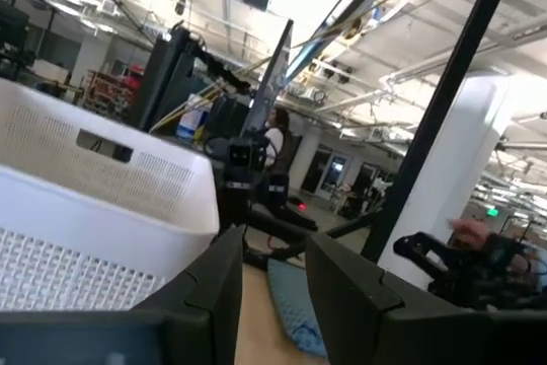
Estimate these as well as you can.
Q: how far is the basket at (81, 226) away from the gripper tips
A: 8.7 cm
